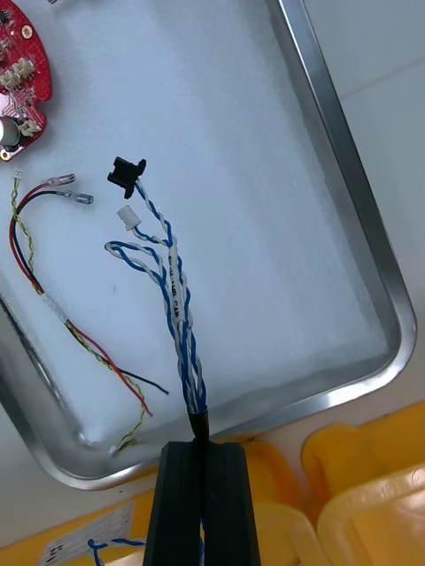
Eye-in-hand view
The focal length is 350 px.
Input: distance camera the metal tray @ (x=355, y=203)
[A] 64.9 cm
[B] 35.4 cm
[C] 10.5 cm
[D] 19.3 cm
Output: D
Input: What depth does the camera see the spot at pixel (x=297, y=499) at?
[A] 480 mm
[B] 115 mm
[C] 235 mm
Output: C
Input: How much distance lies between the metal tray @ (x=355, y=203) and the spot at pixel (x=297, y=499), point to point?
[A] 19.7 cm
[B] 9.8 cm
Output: A
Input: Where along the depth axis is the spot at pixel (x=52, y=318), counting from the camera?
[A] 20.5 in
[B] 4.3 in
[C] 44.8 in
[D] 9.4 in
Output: D
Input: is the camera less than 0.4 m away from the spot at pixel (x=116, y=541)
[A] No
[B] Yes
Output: B
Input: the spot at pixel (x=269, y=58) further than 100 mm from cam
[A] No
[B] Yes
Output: B
